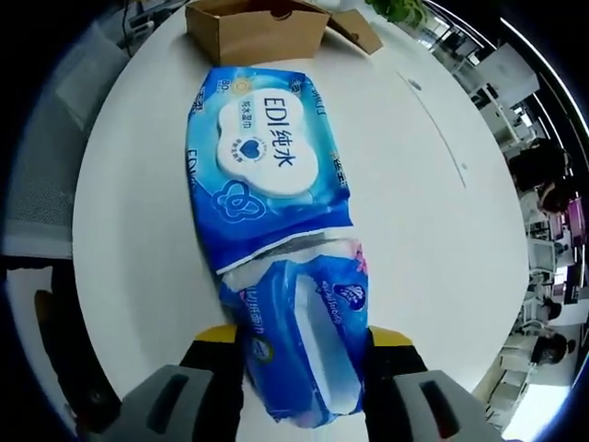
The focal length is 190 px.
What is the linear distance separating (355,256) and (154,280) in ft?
0.518

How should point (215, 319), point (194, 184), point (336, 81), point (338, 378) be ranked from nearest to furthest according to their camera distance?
point (338, 378) < point (194, 184) < point (215, 319) < point (336, 81)

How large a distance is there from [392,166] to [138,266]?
279mm

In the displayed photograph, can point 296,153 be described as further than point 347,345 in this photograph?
Yes

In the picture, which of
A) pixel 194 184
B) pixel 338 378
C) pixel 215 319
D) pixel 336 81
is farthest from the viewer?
pixel 336 81

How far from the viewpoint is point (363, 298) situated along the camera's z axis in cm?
10.5

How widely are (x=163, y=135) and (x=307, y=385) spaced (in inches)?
9.54

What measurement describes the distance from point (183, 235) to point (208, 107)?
11.0cm

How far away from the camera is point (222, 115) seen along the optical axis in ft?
0.400

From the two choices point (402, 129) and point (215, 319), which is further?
point (402, 129)

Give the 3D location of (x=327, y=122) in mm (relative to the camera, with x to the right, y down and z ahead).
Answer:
(20, -96, 143)

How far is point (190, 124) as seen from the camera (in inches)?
4.76

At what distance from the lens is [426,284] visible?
0.187m

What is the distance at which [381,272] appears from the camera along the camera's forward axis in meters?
0.173

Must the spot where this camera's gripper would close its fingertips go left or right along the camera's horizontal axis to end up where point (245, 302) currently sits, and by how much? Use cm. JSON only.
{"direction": "left", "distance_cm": 4.2}

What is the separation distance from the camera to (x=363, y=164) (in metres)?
0.189

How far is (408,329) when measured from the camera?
6.77 inches

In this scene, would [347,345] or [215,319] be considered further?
[215,319]

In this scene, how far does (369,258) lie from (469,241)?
0.209 meters

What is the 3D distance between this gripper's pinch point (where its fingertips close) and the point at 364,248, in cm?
7.8

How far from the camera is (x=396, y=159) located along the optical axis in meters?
0.204

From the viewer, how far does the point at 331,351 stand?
0.295ft

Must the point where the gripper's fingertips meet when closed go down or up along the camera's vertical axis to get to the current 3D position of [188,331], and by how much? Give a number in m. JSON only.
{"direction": "down", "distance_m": 0.021}

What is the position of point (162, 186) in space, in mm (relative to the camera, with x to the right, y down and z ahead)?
(-126, -45, 137)

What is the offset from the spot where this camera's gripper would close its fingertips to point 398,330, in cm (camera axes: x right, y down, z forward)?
(8.7, 4.1, 4.1)

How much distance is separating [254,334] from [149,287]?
10.7cm

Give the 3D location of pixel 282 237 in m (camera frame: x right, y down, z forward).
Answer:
(-0.012, 0.000, 0.116)
